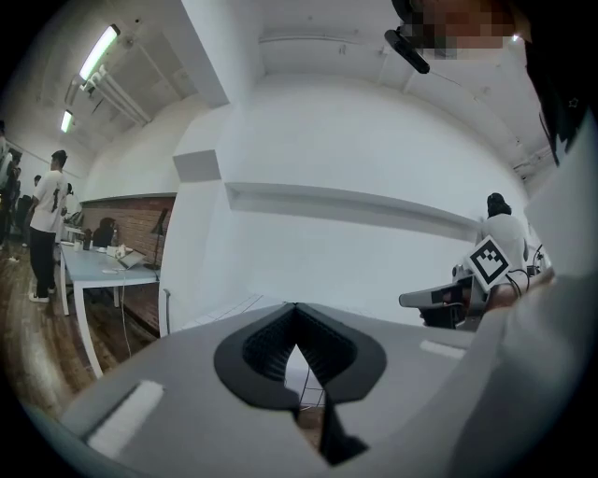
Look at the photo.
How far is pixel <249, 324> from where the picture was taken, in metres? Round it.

0.07 m

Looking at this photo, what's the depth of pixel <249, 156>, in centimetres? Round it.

91 cm

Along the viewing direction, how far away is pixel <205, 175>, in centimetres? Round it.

85 cm

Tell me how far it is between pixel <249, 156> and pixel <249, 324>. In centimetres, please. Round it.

110 cm

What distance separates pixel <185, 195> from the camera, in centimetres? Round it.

86 cm

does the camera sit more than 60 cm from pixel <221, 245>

yes

